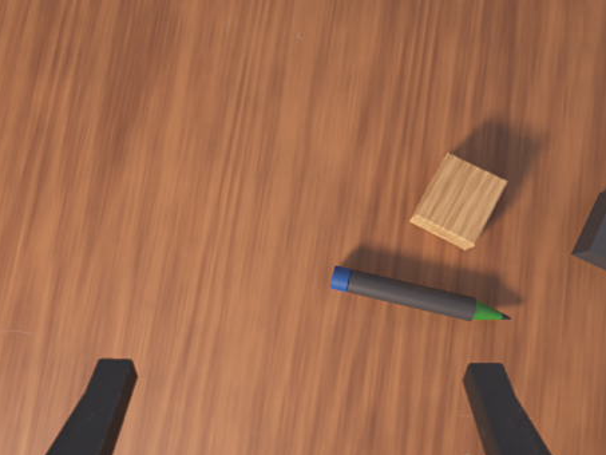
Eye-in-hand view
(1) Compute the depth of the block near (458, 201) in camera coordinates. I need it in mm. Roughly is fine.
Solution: 352 mm
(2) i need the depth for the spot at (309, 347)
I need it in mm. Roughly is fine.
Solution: 372 mm
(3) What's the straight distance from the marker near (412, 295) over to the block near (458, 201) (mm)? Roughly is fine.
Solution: 76 mm
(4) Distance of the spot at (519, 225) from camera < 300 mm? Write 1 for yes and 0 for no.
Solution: 0
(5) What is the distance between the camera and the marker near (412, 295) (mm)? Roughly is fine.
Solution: 354 mm
